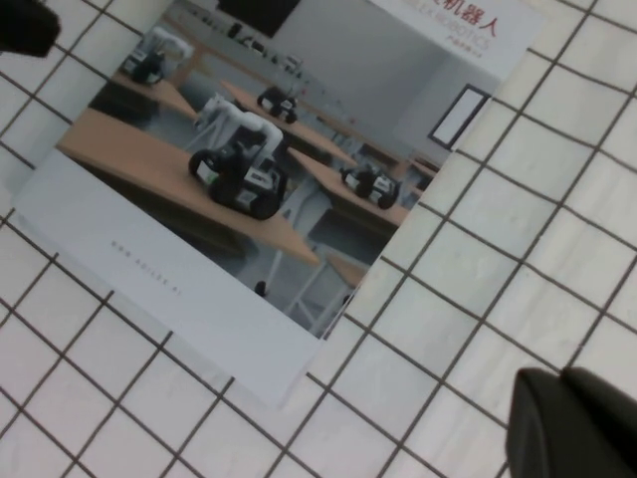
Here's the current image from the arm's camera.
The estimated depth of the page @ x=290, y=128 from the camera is three hundred seventy-five millimetres.
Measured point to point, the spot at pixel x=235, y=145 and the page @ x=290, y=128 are thirty-six millimetres apart.
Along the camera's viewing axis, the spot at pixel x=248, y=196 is three hundred sixty-six millimetres out.
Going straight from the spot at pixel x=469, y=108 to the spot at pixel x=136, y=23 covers two hundred thirty-four millimetres.
